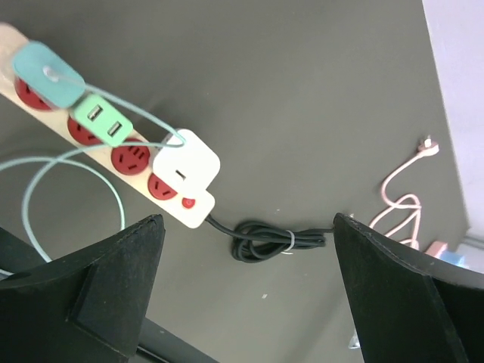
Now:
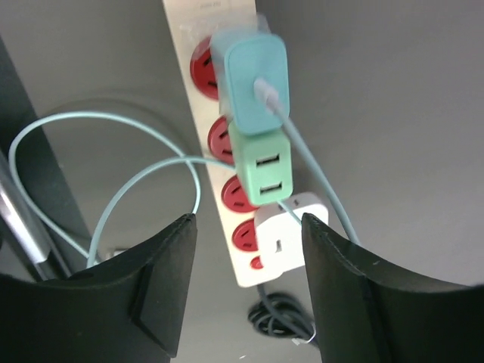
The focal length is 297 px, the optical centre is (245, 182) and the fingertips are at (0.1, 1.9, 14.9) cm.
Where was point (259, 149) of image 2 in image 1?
[84, 109]
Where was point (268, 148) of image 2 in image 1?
[89, 106]
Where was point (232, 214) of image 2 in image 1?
[136, 176]
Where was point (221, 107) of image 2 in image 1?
[58, 108]
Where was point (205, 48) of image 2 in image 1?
[17, 81]
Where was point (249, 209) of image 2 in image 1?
[143, 165]
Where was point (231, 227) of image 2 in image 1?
[143, 187]
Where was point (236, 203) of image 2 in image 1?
[129, 167]
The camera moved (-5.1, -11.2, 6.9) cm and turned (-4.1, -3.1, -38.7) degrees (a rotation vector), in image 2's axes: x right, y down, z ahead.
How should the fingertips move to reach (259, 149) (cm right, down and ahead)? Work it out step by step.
Match in image 1: (84, 109)
Lens distortion: small
Without the rotation = (84, 109) rotated by (4.1, 3.1, 38.7) degrees = (186, 8)
Parallax in y = 8 - 149 = -141 px
Pixels from centre = 8 - 182 = -174 px
Depth = (focal length · move down - pixels from centre · move ahead) / parallax = (297 · (-11.2) - (-174) · 6.9) / (-141) = (-3326.4 - (-1200.6)) / (-141) = -2125.8 / (-141) = 15.1 cm
Right of the camera = (x - centre x) · depth / focal length = (259 - 245) · 15.1 / 297 = 0.7 cm
Down from the camera = (y - centre y) · depth / focal length = (149 - 182) · 15.1 / 297 = -1.7 cm
Offset = (right, down, depth) - fingertips = (0.7, -1.7, 15.1) - (0.1, 1.9, 14.9) = (0.6, -3.6, 0.2) cm
Between the fingers? no
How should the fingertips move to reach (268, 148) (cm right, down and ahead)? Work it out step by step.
Match in image 1: (89, 106)
Lens distortion: small
Without the rotation = (89, 106) rotated by (4.1, 3.1, 38.7) degrees = (192, 9)
Parallax in y = 9 - 148 = -139 px
Pixels from centre = 9 - 182 = -173 px
Depth = (focal length · move down - pixels from centre · move ahead) / parallax = (297 · (-11.2) - (-173) · 6.9) / (-139) = (-3326.4 - (-1193.7)) / (-139) = -2132.7 / (-139) = 15.3 cm
Right of the camera = (x - centre x) · depth / focal length = (268 - 245) · 15.3 / 297 = 1.2 cm
Down from the camera = (y - centre y) · depth / focal length = (148 - 182) · 15.3 / 297 = -1.8 cm
Offset = (right, down, depth) - fingertips = (1.2, -1.8, 15.3) - (0.1, 1.9, 14.9) = (1.1, -3.7, 0.4) cm
Between the fingers? no
